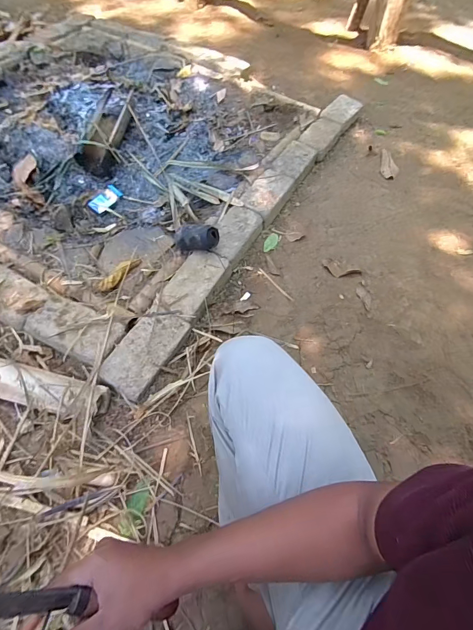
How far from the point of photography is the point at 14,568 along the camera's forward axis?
66.4 cm

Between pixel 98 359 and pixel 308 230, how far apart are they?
74.2 cm

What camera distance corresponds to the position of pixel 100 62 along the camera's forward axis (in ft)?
5.252

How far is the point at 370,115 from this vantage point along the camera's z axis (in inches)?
63.11

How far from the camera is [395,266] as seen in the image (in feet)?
3.564

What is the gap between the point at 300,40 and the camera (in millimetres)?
2078

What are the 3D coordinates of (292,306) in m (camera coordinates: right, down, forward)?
(0.154, -0.026, 0.999)

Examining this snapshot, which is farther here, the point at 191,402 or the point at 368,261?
the point at 368,261

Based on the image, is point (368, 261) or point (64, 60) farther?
point (64, 60)

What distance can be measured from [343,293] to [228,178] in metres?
0.544

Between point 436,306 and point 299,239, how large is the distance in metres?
0.441

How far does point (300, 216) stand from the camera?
1192 mm

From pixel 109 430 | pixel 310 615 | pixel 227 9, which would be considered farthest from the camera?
pixel 227 9

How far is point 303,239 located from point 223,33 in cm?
158.9

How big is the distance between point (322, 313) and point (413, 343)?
0.803ft

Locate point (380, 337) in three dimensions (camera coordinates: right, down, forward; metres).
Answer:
(0.378, 0.057, 0.953)

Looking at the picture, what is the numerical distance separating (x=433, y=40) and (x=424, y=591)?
2.860 meters

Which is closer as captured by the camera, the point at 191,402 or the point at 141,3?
the point at 191,402

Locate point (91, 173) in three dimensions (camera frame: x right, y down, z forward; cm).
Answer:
(-48.0, -47.5, 121.2)

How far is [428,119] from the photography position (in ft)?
5.363

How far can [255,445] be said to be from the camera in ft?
1.583

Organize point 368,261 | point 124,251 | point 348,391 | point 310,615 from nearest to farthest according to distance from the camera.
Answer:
point 310,615, point 348,391, point 124,251, point 368,261

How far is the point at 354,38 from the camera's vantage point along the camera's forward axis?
82.85 inches
